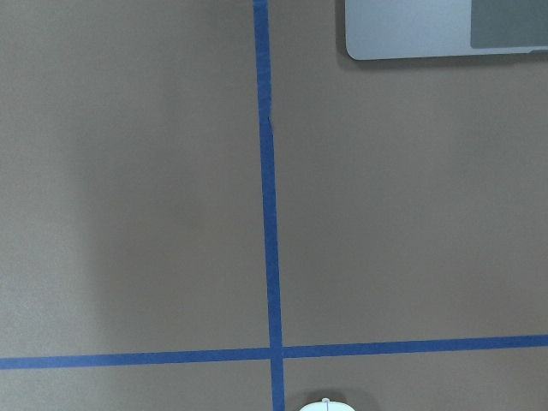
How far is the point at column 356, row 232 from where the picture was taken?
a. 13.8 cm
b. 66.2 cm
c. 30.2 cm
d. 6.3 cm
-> c
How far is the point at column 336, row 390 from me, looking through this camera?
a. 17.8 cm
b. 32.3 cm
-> b
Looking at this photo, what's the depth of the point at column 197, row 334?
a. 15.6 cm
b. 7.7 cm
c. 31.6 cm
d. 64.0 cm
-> c
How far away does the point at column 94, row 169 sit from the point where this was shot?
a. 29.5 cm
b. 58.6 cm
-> a
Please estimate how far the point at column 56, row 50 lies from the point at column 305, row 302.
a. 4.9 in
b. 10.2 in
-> b
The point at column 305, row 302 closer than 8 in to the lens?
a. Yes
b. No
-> b
